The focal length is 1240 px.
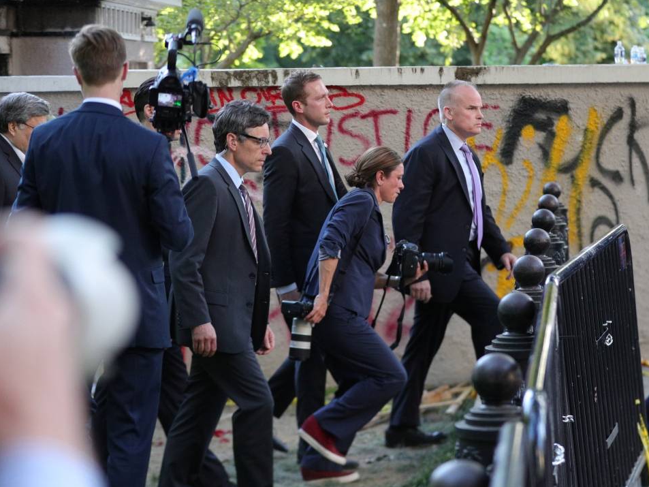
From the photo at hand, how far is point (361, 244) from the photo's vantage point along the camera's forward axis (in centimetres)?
620

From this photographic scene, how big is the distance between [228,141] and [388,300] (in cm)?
350

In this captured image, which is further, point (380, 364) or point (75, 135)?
point (380, 364)

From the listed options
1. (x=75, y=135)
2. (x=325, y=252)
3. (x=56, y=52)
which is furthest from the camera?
(x=56, y=52)

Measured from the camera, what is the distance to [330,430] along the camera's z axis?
6372mm

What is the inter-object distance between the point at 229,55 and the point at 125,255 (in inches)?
861

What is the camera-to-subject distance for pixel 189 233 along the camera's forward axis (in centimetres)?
477

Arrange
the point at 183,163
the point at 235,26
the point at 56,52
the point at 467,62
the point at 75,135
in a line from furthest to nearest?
the point at 467,62 > the point at 235,26 > the point at 56,52 > the point at 183,163 > the point at 75,135

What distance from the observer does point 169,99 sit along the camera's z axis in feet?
19.5

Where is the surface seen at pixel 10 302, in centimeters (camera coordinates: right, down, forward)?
(-23, 4, 93)

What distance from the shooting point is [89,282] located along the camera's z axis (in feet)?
3.21

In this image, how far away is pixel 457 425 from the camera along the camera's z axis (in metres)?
2.58

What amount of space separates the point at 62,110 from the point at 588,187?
12.3ft

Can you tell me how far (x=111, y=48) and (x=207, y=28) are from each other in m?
20.1

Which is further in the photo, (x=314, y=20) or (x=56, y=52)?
(x=314, y=20)

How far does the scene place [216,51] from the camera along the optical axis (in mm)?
25100

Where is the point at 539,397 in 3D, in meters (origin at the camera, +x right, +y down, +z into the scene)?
(0.39, 0.28, 2.26)

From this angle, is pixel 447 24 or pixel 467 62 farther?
pixel 467 62

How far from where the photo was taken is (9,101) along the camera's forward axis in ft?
20.9

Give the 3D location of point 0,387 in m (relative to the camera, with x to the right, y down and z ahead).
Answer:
(-0.24, 0.10, 0.92)

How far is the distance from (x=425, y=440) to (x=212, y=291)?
2.37 m

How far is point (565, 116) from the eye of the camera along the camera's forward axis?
8612 mm

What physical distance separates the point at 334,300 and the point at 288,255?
67 centimetres
